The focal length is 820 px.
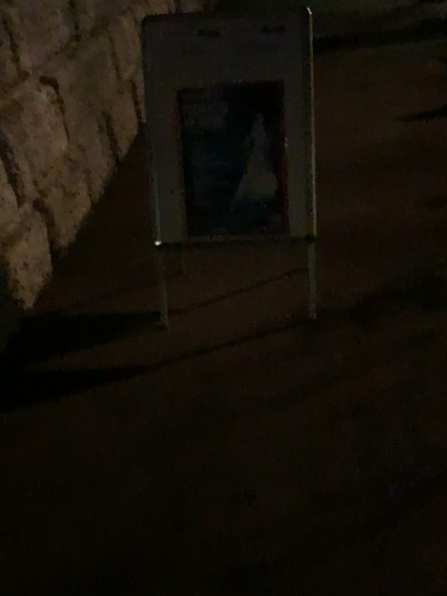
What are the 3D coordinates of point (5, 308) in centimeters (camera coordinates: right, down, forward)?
(-85, 4, 324)

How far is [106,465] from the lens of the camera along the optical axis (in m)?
2.48

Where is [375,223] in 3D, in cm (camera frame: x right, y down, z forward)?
(80, -39, 427)

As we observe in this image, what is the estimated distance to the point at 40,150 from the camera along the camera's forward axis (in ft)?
13.0

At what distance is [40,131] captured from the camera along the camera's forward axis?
13.0 ft

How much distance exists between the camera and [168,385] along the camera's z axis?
2.92m

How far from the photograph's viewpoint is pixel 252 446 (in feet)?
8.26

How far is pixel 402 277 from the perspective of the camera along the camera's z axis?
3630 millimetres

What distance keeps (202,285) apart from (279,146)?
83 centimetres

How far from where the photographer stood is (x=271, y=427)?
103 inches

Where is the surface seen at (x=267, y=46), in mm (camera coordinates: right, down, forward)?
(169, -957, 3113)

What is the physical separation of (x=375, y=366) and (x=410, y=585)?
3.63 feet

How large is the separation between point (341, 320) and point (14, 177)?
59.6 inches

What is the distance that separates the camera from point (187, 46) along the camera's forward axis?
3.15 m

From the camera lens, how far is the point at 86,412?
279cm
